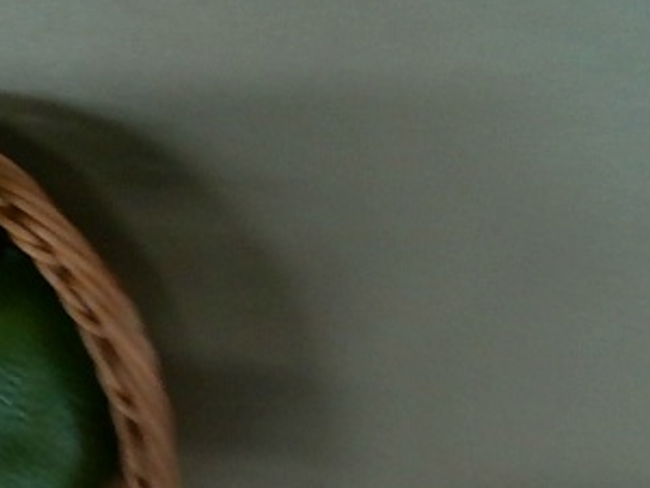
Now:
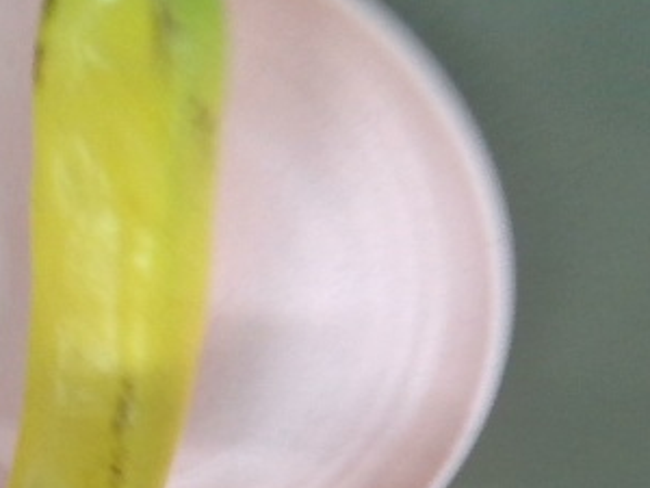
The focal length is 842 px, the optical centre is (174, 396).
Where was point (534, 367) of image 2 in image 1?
out of view
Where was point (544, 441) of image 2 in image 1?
out of view
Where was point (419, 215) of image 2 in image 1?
out of view
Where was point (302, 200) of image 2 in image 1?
out of view
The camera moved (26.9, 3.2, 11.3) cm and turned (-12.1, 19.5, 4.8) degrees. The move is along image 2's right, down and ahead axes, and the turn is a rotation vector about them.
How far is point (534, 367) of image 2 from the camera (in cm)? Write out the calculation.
Same point in image 1: out of view, so can't triangulate
Depth by eye ≈ 23.1 cm
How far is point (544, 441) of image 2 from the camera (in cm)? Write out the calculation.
Same point in image 1: out of view, so can't triangulate
Depth by eye ≈ 24.4 cm
